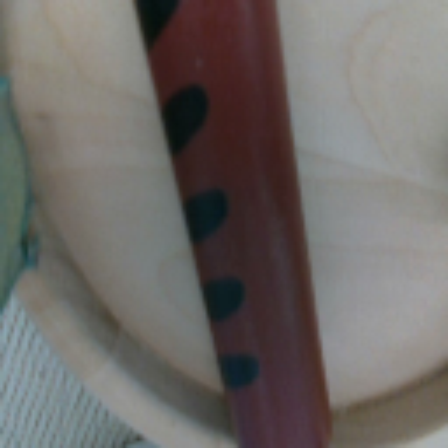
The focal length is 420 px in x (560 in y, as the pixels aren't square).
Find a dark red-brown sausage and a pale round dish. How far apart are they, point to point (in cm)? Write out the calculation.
Dark red-brown sausage: pixel (218, 64), depth ≈ 5.2 cm
Pale round dish: pixel (113, 288), depth ≈ 8.2 cm
Gap in the image plane ≈ 3.1 cm
Depth gap = 8.2 - 5.2 = 3.0 cm
Total distance = √(gap in the image plane² + depth gap²) = √(3.1² + 3.0²) = 4.3 cm
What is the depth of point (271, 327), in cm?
6.3
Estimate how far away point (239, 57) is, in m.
0.052
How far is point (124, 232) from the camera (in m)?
0.079
